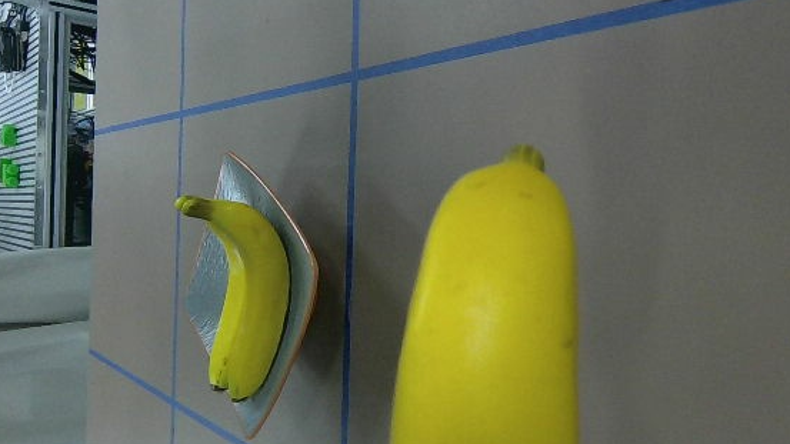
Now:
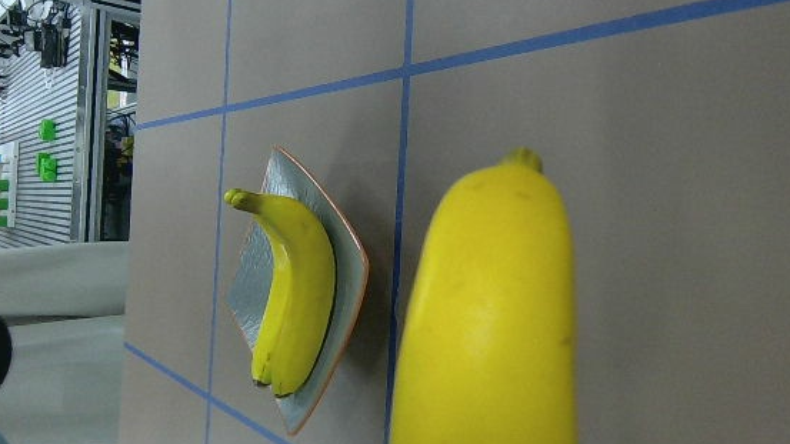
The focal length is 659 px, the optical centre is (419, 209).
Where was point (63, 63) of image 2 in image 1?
[22, 67]
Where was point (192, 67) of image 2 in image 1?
[148, 71]
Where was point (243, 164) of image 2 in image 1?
[201, 169]
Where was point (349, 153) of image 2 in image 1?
[302, 157]
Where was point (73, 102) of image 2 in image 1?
[34, 106]
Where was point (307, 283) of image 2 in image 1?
[261, 288]
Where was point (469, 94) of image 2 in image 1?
[414, 99]
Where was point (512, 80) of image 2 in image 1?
[453, 84]
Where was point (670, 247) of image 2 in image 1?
[602, 247]
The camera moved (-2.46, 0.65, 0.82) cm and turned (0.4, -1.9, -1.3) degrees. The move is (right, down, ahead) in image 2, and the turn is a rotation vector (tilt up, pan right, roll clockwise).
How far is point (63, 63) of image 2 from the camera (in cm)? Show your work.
Same point in image 1: (22, 67)
Lens distortion: small
With the camera's turn undone = (22, 67) rotated by (-0.4, 1.9, 1.3) degrees = (55, 66)
Disparity in x = 55 - 63 = -8 px, too small to triangulate
Depth ≈ 184.1 cm
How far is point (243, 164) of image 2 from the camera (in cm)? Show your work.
Same point in image 1: (201, 169)
Lens distortion: small
With the camera's turn undone = (201, 169) rotated by (-0.4, 1.9, 1.3) degrees = (226, 169)
Disparity in x = 226 - 243 = -17 px
Pixels from centre = 226 - 419 = -193 px
Depth = (focal length * move right - pixels from centre * move ahead) / disparity = (659 * (-2.46) - (-193) * 0.82) / (-17) = (-1621.14 - (-158.26)) / (-17) = -1462.88 / (-17) = 86.1 cm
